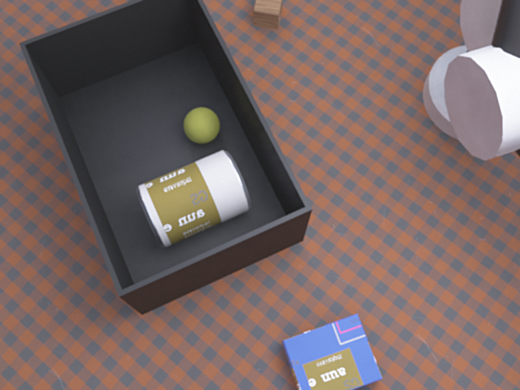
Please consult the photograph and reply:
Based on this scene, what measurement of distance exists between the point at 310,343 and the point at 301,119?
0.276 m

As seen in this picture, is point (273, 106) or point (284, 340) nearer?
point (284, 340)

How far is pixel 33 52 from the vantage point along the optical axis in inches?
25.80

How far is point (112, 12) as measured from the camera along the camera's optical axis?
2.148 ft

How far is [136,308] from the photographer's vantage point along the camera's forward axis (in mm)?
622

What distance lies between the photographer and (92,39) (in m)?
0.679

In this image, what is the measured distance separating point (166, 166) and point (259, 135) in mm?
136

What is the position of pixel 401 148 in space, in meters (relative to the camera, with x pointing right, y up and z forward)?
(0.174, 0.057, 0.733)

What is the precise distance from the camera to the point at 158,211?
0.625 meters

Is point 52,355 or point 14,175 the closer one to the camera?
point 52,355

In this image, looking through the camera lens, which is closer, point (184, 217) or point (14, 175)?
point (184, 217)

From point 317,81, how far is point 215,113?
0.137 m

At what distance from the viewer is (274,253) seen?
686 mm

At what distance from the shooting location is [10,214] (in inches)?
27.64

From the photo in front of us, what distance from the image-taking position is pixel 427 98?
733 millimetres

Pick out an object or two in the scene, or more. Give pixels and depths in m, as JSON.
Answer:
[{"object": "block", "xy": [267, 13], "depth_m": 0.758}, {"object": "ball", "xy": [201, 125], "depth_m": 0.694}]

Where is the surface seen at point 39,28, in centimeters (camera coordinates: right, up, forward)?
(-29.0, 22.0, 78.6)

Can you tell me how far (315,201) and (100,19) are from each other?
0.318 meters
